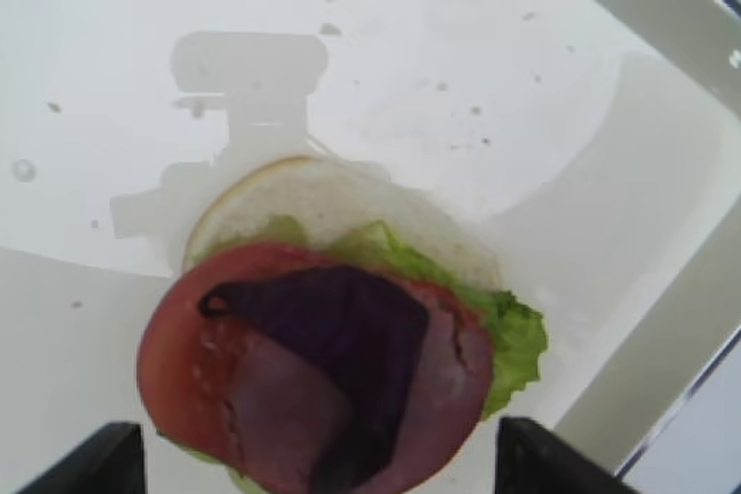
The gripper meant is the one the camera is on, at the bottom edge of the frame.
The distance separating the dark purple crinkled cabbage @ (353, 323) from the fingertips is 39 mm.
